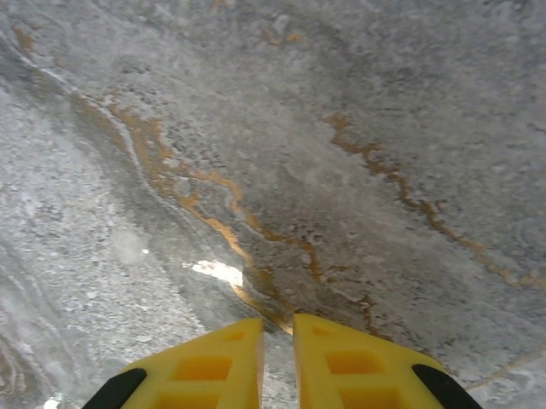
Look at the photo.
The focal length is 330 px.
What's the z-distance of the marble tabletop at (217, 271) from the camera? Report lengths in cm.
Around 9.5 centimetres
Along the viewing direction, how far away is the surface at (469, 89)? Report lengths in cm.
Around 6.5 centimetres
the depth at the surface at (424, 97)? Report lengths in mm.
Around 67 millimetres
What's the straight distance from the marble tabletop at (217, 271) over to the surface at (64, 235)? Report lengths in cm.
Around 5.2 centimetres
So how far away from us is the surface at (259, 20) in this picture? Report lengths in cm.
Around 7.0 centimetres
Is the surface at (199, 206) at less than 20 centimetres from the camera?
Yes
